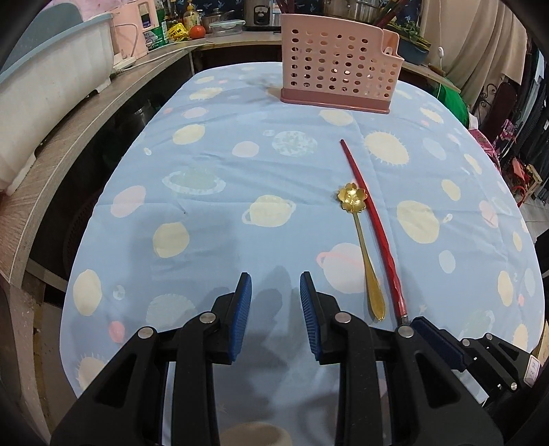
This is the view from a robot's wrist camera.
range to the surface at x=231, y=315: 8.2 cm
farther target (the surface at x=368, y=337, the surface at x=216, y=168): the surface at x=216, y=168
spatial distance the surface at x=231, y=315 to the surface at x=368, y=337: 5.6 cm
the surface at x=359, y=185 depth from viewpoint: 19.5 cm
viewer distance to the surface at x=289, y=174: 20.3 cm
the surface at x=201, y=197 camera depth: 18.8 cm
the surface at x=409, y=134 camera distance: 25.1 cm
